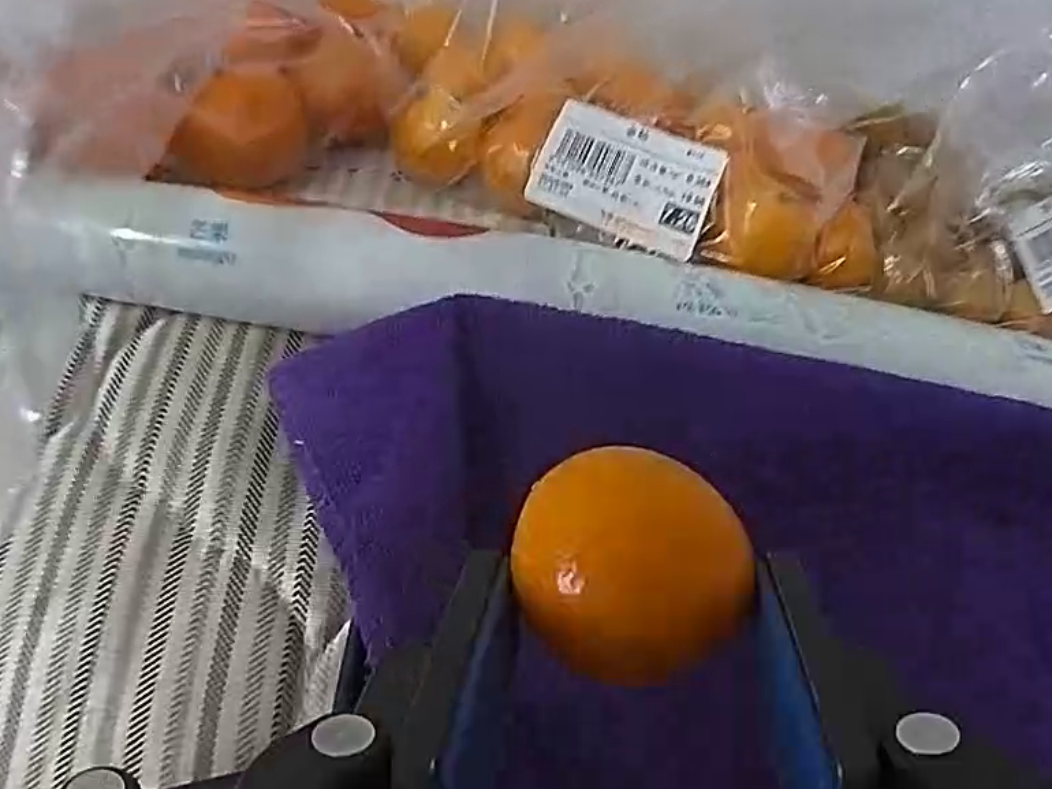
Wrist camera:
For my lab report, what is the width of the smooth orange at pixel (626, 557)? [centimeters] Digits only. 3.1
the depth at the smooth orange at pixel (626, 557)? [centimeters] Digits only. 10.6
